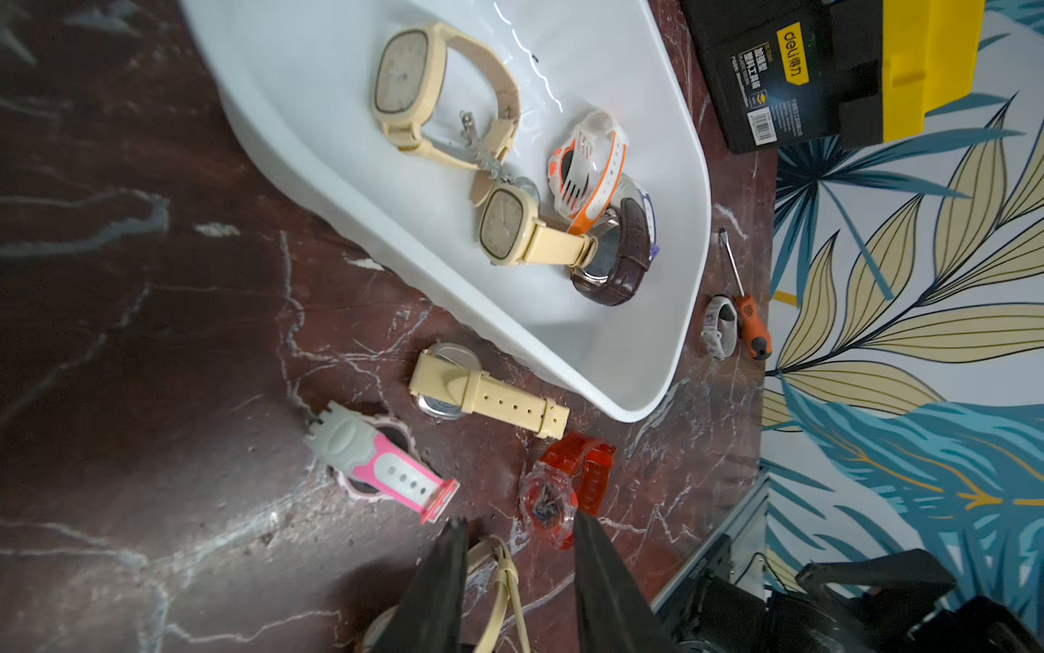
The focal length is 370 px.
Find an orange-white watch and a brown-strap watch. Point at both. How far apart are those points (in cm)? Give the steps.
Orange-white watch: at (588, 164), depth: about 21.1 cm
Brown-strap watch: at (619, 255), depth: about 18.9 cm
Offset in the image plane: about 5.5 cm
Depth offset = 21.1 - 18.9 = 2.2 cm
Distance = sqrt(offset in the image plane^2 + depth offset^2) = sqrt(5.5^2 + 2.2^2) = 5.9 cm
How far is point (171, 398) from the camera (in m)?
0.117
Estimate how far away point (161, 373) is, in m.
0.115
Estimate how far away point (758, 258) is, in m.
0.537
